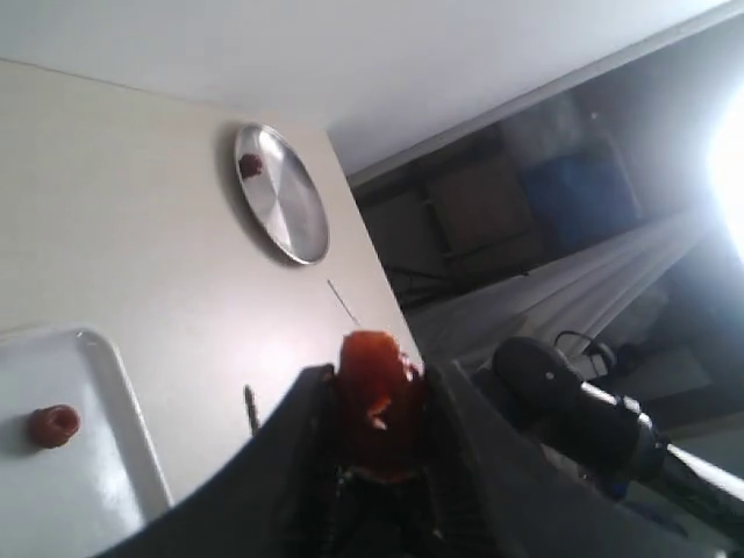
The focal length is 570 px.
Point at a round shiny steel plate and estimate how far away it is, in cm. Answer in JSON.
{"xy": [285, 209], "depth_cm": 76.1}
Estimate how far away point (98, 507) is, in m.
0.371
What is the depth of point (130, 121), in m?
0.547
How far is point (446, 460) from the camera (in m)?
0.097
